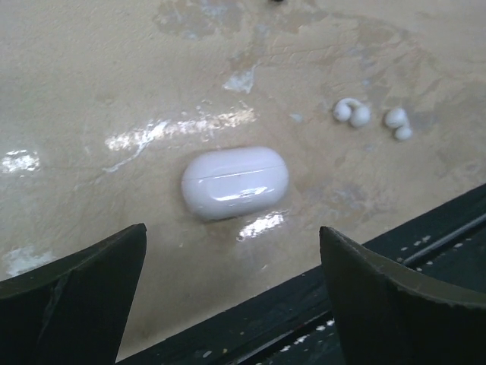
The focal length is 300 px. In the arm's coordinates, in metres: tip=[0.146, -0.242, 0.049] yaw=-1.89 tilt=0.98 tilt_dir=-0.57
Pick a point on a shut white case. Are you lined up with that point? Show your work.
Shut white case: pixel (235, 182)
Where the gripper would land if it went straight down: (210, 229)
Error right in the image ≈ 0.008 m
Error up in the image ≈ 0.027 m
Image right, in the arm's axes = (cos(yaw), sin(yaw)) = (cos(-1.89), sin(-1.89)) = (-0.314, -0.949)
Image up, in the arm's axes = (-sin(yaw), cos(yaw)) = (0.949, -0.314)
Move = error right × image right + error up × image up = 0.008 × (-0.314, -0.949) + 0.027 × (0.949, -0.314) = (0.023, -0.016) m
Goal = tip + move = (0.146, -0.242) + (0.023, -0.016) = (0.169, -0.258) m
Distance to move = √(0.023² + (-0.016)²) = 0.028 m
Lined up (within 0.02 m)? 0.028 ≥ 0.02, so no
